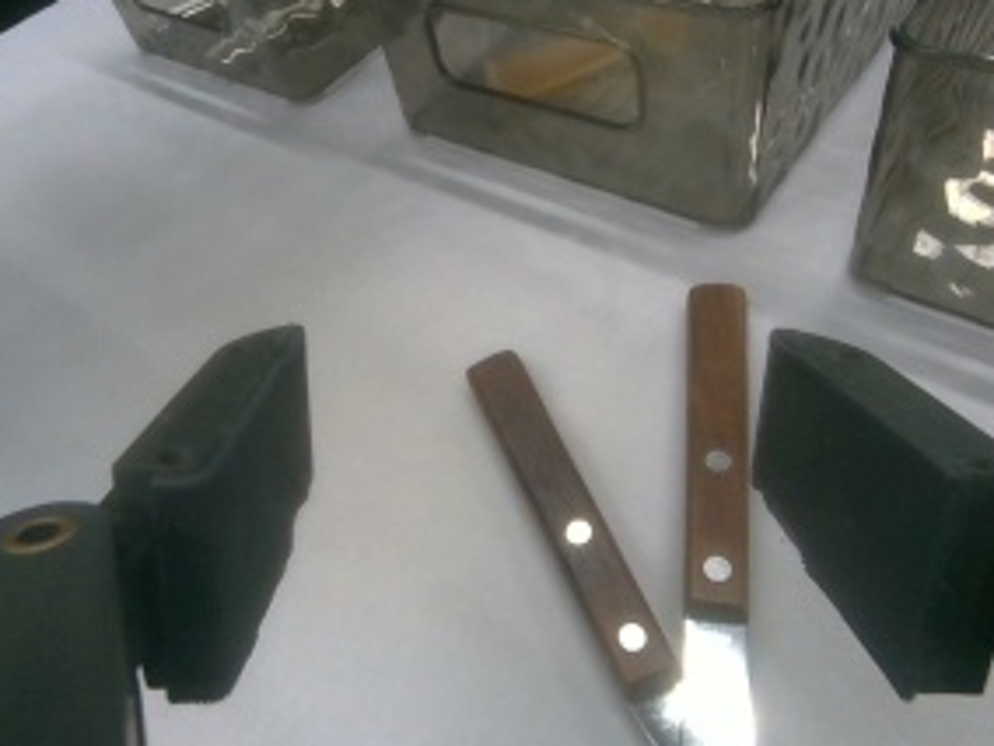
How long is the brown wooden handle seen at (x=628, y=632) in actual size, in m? approximately 0.094m
